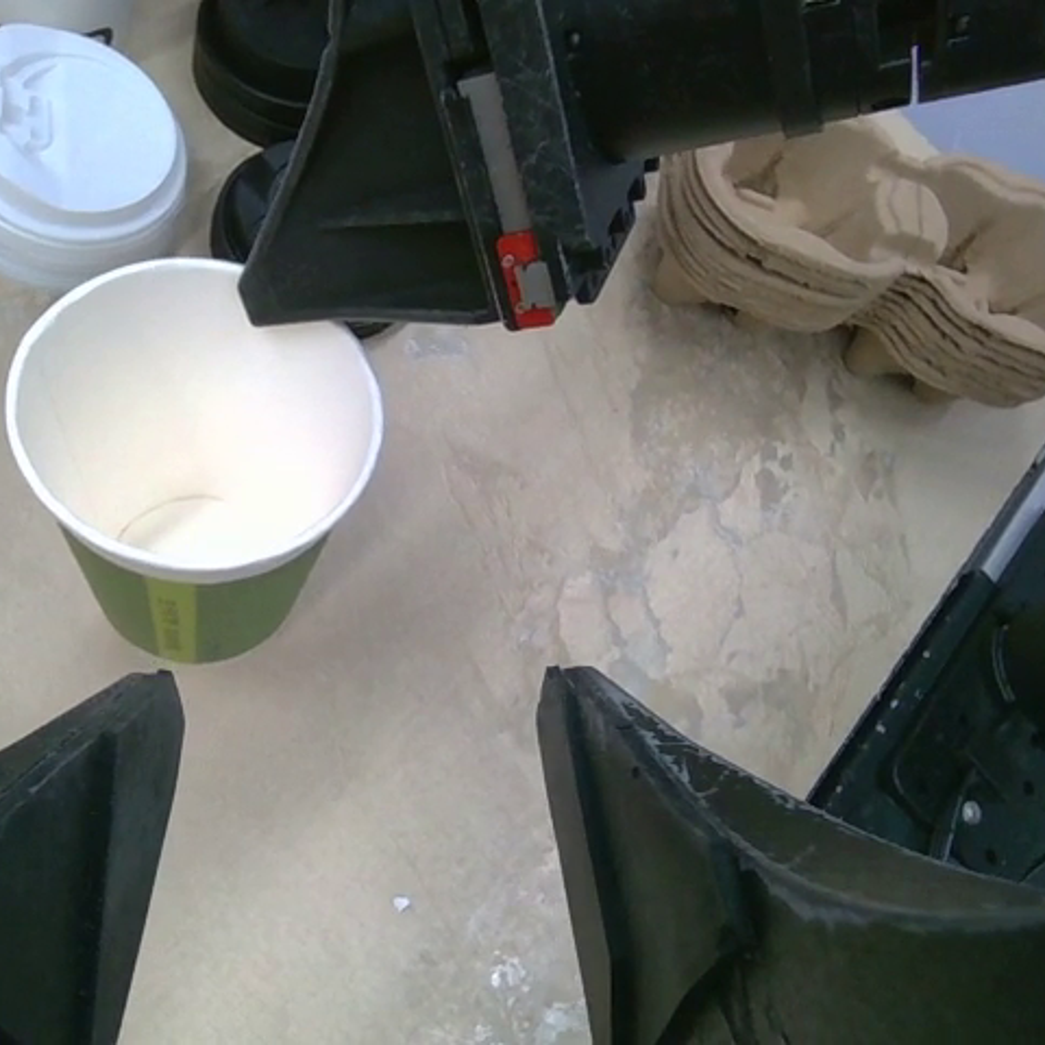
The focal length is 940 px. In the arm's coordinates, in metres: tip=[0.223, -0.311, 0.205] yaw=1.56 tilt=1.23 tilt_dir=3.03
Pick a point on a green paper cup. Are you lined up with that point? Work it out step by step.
Green paper cup: at (197, 423)
Where the gripper would land if lowered vertically: (232, 809)
Offset right in the picture ≈ -0.027 m
Offset up in the picture ≈ 0.103 m
Picture right, in the arm's axes = (cos(yaw), sin(yaw)) = (cos(1.56), sin(1.56)) = (0.011, 1.000)
Picture up, in the arm's axes = (-sin(yaw), cos(yaw)) = (-1.000, 0.011)
Move = offset right * picture right + offset up * picture up = -0.027 * (0.011, 1.000) + 0.103 * (-1.000, 0.011) = (-0.103, -0.026) m
Goal = tip + move = (0.223, -0.311) + (-0.103, -0.026) = (0.120, -0.337) m
Length of the move = sqrt((-0.103)^2 + (-0.026)^2) = 0.106 m
Lined up (within 0.02 m)? 0.106 >= 0.02, so no
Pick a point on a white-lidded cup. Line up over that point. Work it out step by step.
White-lidded cup: at (55, 129)
Where the gripper would land if lowered vertically: (232, 809)
Offset right in the picture ≈ -0.086 m
Offset up in the picture ≈ 0.228 m
Picture right, in the arm's axes = (cos(yaw), sin(yaw)) = (cos(1.56), sin(1.56)) = (0.011, 1.000)
Picture up, in the arm's axes = (-sin(yaw), cos(yaw)) = (-1.000, 0.011)
Move = offset right * picture right + offset up * picture up = -0.086 * (0.011, 1.000) + 0.228 * (-1.000, 0.011) = (-0.229, -0.083) m
Goal = tip + move = (0.223, -0.311) + (-0.229, -0.083) = (-0.006, -0.394) m
Length of the move = sqrt((-0.229)^2 + (-0.083)^2) = 0.244 m
Lined up already (within 0.02 m)? 0.244 >= 0.02, so no
